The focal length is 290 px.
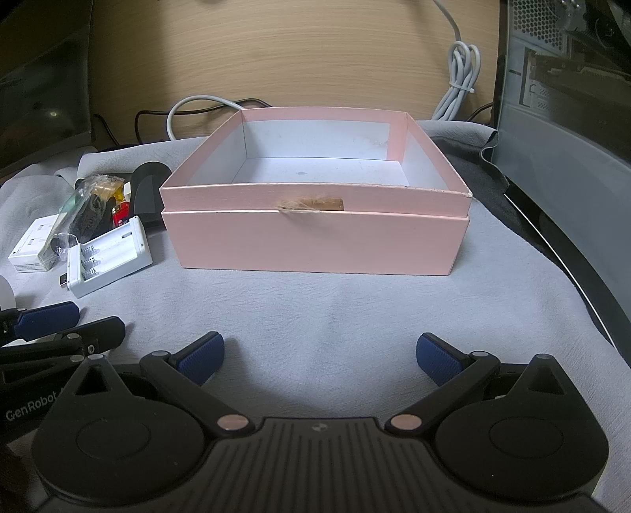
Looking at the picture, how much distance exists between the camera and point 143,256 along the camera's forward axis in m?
0.200

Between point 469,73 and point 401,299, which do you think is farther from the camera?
point 469,73

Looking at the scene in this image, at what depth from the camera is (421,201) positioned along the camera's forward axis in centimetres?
16.5

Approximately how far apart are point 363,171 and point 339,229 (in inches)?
6.39

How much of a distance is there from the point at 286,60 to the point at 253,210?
0.312 m

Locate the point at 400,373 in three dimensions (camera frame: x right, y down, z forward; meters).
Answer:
(0.041, 0.056, 0.144)

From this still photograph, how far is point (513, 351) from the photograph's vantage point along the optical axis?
14.6cm

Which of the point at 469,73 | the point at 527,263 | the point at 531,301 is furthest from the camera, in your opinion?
the point at 469,73

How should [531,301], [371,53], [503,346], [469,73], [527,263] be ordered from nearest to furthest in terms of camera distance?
[503,346]
[531,301]
[527,263]
[469,73]
[371,53]

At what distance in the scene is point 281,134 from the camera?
318mm

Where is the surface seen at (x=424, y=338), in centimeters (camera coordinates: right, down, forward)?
(4.8, 3.4, 13.1)

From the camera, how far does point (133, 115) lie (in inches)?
15.23

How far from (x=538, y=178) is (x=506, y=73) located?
0.150 m

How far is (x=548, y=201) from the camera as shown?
0.211m

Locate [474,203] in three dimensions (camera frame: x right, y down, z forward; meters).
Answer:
(0.163, -0.068, 0.280)

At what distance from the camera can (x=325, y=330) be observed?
0.550 feet

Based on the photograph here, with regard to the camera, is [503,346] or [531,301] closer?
[503,346]

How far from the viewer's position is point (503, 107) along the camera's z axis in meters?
0.277

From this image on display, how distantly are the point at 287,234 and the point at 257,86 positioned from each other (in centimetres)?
31.8

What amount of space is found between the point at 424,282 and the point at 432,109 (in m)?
0.316

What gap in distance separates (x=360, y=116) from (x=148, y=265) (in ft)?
0.882

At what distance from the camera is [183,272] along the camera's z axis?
0.203 m

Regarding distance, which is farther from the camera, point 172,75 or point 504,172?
point 172,75
